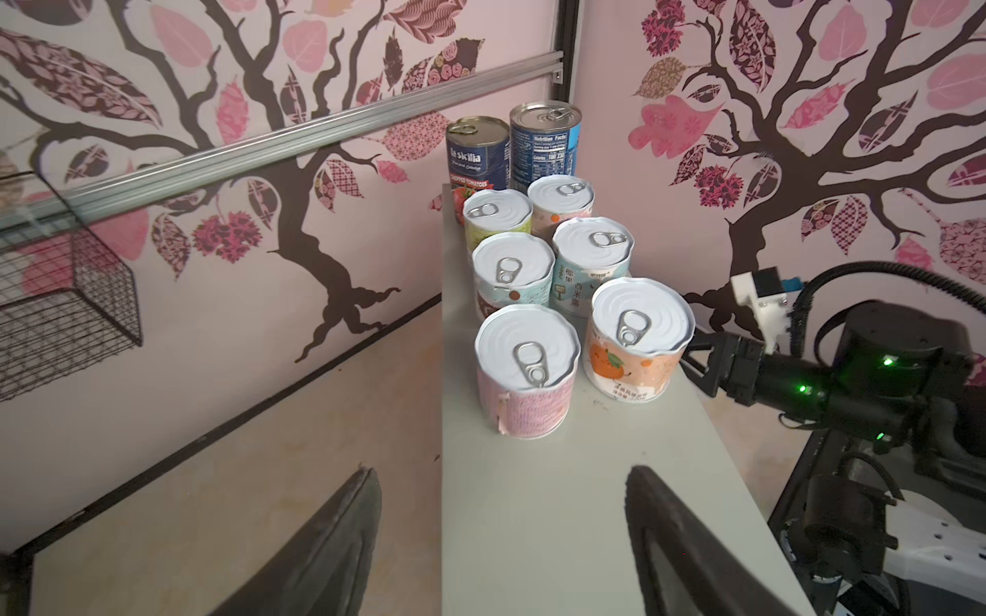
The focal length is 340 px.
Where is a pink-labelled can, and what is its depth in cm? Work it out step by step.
Location: (529, 349)
Endpoints: (478, 376), (577, 366)
Apparent span = sqrt((577 - 478)^2 + (376 - 366)^2) = 100 px
True span: about 6.8 cm
Depth = focal length * true span / apparent span = 340 * 6.8 / 100 = 23.1 cm
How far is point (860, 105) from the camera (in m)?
0.476
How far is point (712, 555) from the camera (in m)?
0.063
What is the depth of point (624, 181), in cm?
81.2
